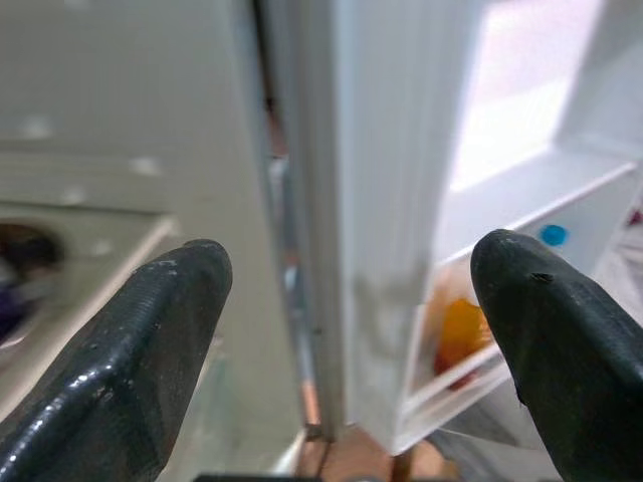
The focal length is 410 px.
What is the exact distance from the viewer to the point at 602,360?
59mm

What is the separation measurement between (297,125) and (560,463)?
268 mm

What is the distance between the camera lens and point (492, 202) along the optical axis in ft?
1.36

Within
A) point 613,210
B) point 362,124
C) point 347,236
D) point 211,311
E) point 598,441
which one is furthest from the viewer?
point 613,210

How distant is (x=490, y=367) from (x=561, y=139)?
13.34 inches

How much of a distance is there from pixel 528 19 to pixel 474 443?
833mm

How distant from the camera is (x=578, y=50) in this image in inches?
16.35

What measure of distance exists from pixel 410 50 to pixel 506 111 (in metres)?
0.21

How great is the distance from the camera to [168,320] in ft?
0.22

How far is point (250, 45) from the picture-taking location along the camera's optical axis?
0.863 ft

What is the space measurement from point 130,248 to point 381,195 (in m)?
0.20

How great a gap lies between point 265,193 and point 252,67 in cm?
10.3

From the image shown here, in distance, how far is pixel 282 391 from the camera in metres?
0.55

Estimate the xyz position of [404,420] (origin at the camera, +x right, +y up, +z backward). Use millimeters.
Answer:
(100, -231, -522)

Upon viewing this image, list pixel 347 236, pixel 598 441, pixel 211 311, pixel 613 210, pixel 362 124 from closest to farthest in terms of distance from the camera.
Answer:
pixel 598 441, pixel 211 311, pixel 362 124, pixel 347 236, pixel 613 210

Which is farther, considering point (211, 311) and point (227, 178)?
point (227, 178)

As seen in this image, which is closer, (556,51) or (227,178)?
(227,178)

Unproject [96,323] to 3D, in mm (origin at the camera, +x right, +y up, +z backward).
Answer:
(-36, -13, -63)

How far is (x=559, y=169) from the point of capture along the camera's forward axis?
458mm

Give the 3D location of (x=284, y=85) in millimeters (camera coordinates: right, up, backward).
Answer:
(-29, 107, -281)

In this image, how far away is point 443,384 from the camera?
538 mm

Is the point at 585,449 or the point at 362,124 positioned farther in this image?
the point at 362,124

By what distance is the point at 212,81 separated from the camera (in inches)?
11.01
